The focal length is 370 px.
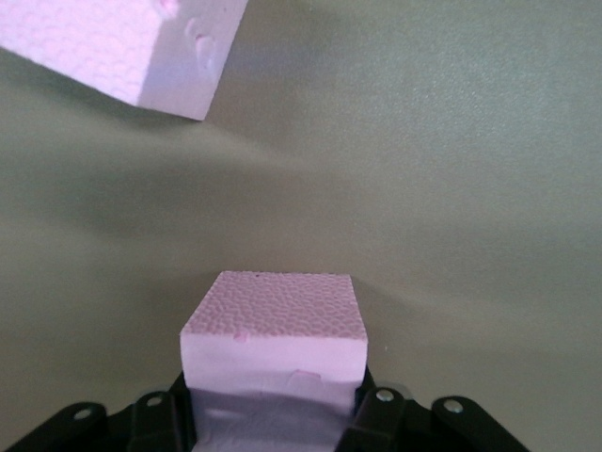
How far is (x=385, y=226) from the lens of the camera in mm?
161

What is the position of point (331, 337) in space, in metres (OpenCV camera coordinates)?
(0.009, 0.034, 0.113)

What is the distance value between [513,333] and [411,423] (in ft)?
0.307

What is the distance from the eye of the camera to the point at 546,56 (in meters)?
0.143

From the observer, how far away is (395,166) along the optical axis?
15.4 centimetres

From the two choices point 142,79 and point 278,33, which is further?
point 278,33

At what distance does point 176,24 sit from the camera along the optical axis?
9.7 centimetres

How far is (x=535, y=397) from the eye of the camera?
178mm

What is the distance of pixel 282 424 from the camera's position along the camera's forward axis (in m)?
0.120

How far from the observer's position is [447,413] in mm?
103

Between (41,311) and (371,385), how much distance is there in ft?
0.521

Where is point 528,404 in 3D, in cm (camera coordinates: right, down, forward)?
(11.2, 8.8, 17.9)

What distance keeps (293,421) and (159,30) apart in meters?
0.122

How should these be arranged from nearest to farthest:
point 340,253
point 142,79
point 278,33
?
point 142,79 < point 278,33 < point 340,253

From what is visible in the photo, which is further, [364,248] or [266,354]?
[364,248]

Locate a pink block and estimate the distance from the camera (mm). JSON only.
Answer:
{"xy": [273, 354], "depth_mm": 114}

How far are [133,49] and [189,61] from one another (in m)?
0.025

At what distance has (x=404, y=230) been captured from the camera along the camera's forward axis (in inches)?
6.33
